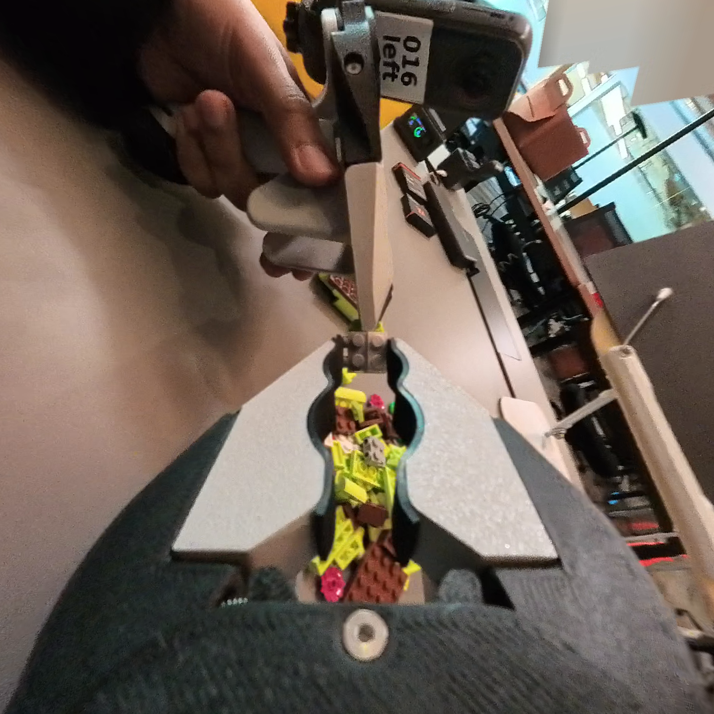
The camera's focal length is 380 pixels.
lens-to-small grey studded brick at [365, 356] distance (cm): 14.7
distance from the small grey studded brick at [365, 356] to pixel [75, 140] (cm): 17.8
depth at pixel [543, 363] (cm): 387.2
larger camera distance pixel [75, 140] or pixel [687, 603]: pixel [687, 603]
pixel [325, 251] camera range (cm): 18.5
